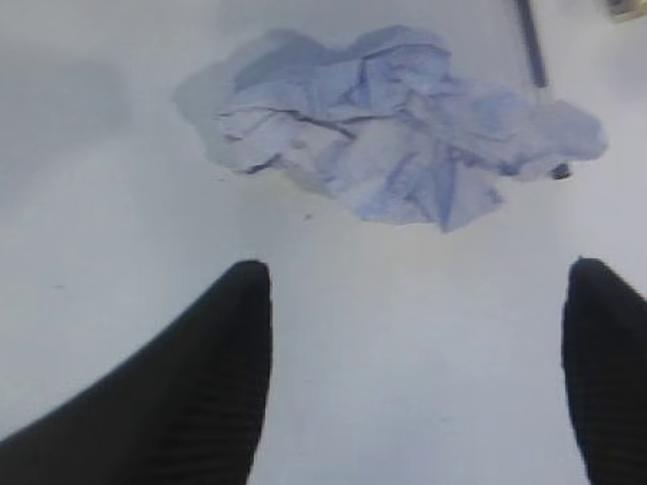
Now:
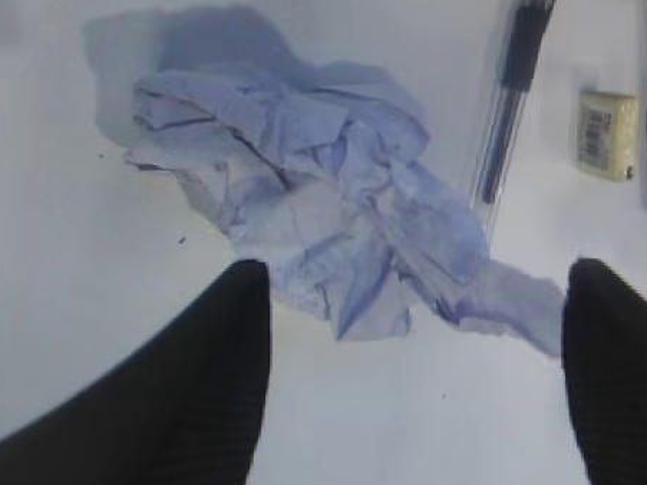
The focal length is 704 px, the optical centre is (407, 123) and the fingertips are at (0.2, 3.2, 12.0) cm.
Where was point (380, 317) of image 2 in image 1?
[467, 201]
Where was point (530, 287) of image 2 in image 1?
[554, 114]
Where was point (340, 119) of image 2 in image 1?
[356, 67]
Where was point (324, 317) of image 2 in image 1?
[427, 219]
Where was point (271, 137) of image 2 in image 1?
[315, 103]
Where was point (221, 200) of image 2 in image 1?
[314, 170]
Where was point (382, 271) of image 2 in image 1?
[451, 165]
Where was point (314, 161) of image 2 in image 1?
[351, 104]
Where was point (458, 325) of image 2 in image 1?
[520, 175]
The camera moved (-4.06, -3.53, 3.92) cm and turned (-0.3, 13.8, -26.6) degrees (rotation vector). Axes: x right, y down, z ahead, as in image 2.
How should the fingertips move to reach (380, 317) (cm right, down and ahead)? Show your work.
Same point in image 1: (467, 201)
Lens distortion: small
With the camera's turn undone = (467, 201) rotated by (0.3, -13.8, 26.6) degrees = (261, 178)
Disparity in y = 178 − 317 = -139 px
Pixels from centre = 178 − 123 = 55 px
Depth = (focal length × move down − pixels from centre × move ahead) ÷ disparity = (704 × (-3.53) − 55 × 3.92) ÷ (-139) = (-2485.12 − 215.6) ÷ (-139) = -2700.72 ÷ (-139) = 19.4 cm
Right of the camera = (x − centre x) × depth ÷ focal length = (380 − 407) × 19.4 ÷ 704 = -0.7 cm
Down from the camera = (y − centre y) × depth ÷ focal length = (317 − 123) × 19.4 ÷ 704 = 5.3 cm
Offset = (right, down, depth) − fingertips = (-0.7, 5.3, 19.4) − (0.2, 3.2, 12.0) = (-0.9, 2.1, 7.4) cm
If I closed now, would that point be between the fingertips? no
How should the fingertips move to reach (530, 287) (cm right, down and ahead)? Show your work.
Same point in image 1: (554, 114)
Lens distortion: small
With the camera's turn undone = (554, 114) rotated by (0.3, -13.8, 26.6) degrees = (378, 138)
Disparity in x = 378 − 530 = -152 px
Pixels from centre = 378 − 407 = -29 px
Depth = (focal length × move right − pixels from centre × move ahead) ÷ disparity = (704 × (-4.06) − (-29) × 3.92) ÷ (-152) = (-2858.24 − (-113.68)) ÷ (-152) = -2744.56 ÷ (-152) = 18.1 cm
Right of the camera = (x − centre x) × depth ÷ focal length = (530 − 407) × 18.1 ÷ 704 = 3.2 cm
Down from the camera = (y − centre y) × depth ÷ focal length = (287 − 123) × 18.1 ÷ 704 = 4.2 cm
Offset = (right, down, depth) − fingertips = (3.2, 4.2, 18.1) − (0.2, 3.2, 12.0) = (3.0, 1.0, 6.1) cm
If I closed now, would that point be between the fingertips? no
